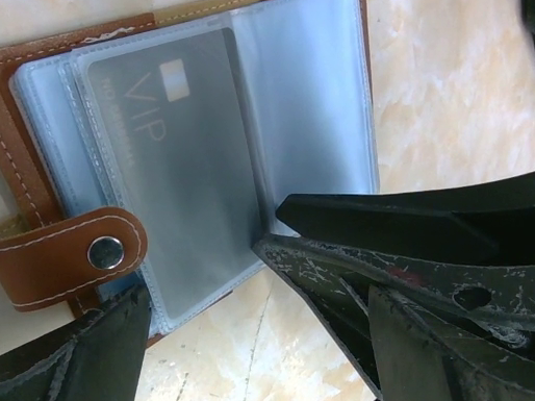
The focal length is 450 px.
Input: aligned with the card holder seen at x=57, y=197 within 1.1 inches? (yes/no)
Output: no
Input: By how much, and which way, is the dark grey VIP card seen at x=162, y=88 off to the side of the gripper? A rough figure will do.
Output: Probably 1 inch left.
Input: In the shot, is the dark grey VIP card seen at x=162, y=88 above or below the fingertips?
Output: In the shot, the dark grey VIP card seen at x=162, y=88 is above the fingertips.
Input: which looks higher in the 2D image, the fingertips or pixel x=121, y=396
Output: The fingertips are higher in the 2D image.
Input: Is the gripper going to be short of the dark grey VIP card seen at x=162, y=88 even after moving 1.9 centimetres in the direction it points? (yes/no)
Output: yes
